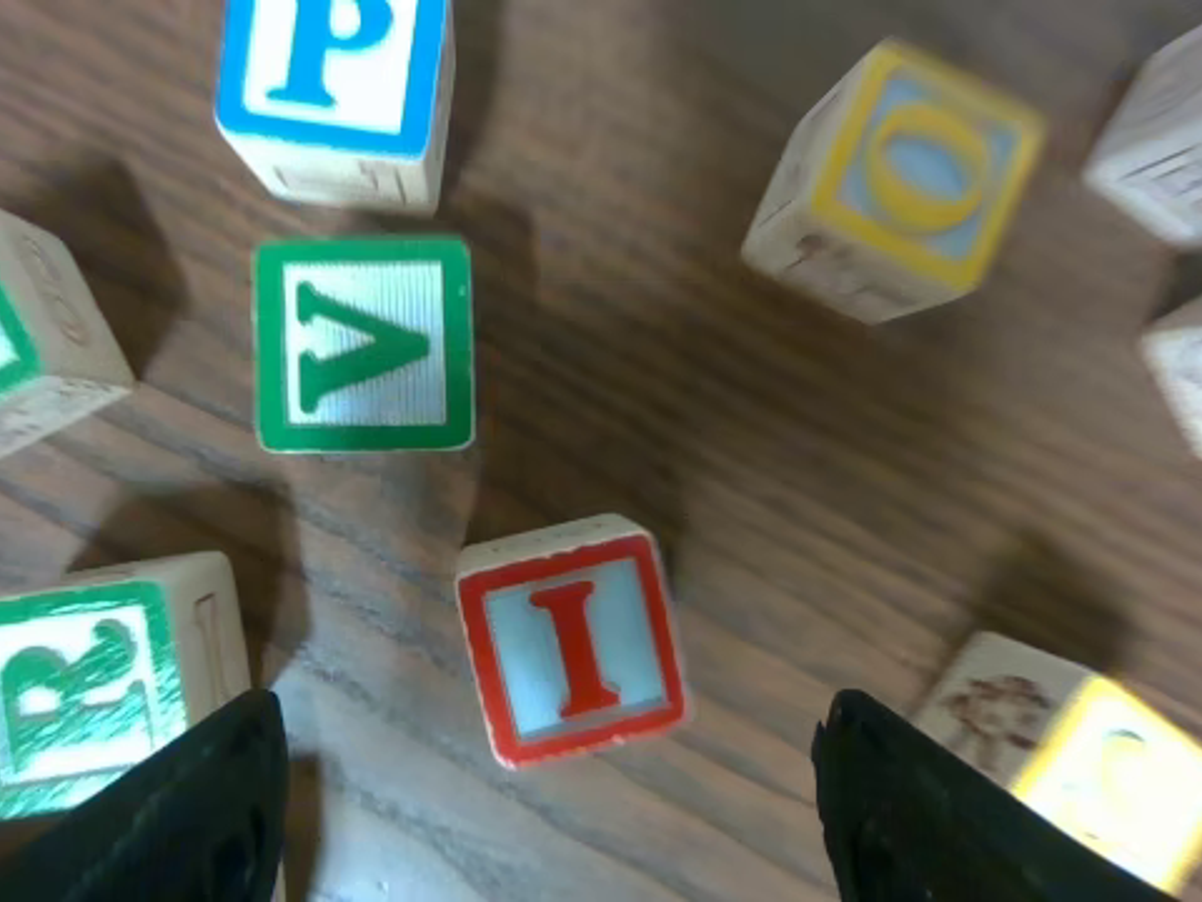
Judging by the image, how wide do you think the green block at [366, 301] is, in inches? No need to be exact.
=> 1 in or so.
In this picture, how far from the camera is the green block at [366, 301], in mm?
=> 113 mm.
